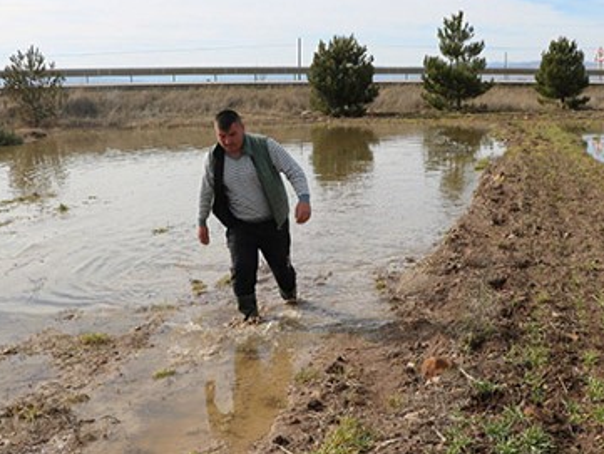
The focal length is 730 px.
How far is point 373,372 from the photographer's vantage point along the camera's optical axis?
225 inches

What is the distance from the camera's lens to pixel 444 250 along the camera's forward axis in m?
9.65

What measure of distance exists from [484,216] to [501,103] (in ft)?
117

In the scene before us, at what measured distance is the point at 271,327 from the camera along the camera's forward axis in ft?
23.2

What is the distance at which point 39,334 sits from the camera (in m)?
7.13

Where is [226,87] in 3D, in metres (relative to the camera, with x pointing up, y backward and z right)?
(9.79, -51.13, -5.33)

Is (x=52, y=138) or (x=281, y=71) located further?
(x=281, y=71)

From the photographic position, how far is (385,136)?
3123cm

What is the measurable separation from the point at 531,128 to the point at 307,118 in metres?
14.9

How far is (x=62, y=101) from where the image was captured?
4462 centimetres

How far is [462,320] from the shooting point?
6510 mm

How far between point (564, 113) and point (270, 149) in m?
36.3

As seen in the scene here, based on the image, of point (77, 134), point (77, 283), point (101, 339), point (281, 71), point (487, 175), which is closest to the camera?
point (101, 339)

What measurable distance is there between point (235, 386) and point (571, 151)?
17.7 m

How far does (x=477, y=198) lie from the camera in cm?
1408

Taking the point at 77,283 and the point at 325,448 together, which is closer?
the point at 325,448

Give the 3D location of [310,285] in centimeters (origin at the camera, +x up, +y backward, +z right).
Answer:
(-69, -857, 9)

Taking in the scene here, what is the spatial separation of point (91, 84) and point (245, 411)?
50.5 m

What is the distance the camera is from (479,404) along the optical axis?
470 centimetres

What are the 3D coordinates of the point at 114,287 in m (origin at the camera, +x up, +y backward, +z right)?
(-0.74, -8.82, -2.30)

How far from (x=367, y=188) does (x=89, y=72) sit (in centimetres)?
4621

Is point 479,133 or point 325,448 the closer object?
point 325,448

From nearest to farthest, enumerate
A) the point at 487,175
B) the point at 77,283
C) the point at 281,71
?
1. the point at 77,283
2. the point at 487,175
3. the point at 281,71
